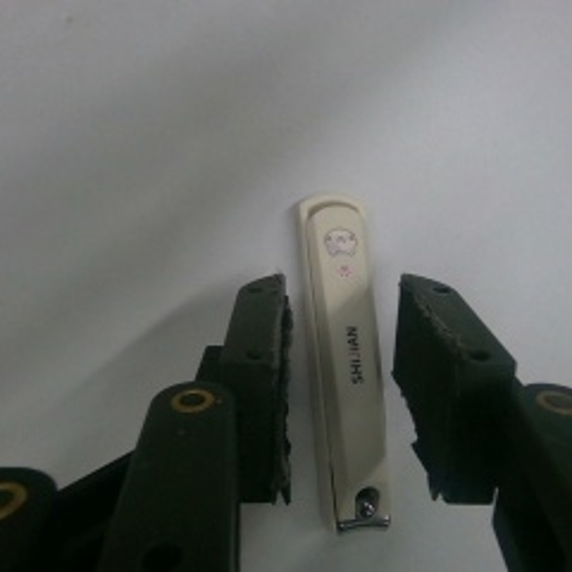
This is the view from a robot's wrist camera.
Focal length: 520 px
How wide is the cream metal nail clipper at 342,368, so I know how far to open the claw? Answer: 14 millimeters wide.
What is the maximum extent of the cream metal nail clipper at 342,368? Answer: I'd guess 73 millimeters.
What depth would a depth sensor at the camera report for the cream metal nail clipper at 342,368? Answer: Maybe 107 millimeters.
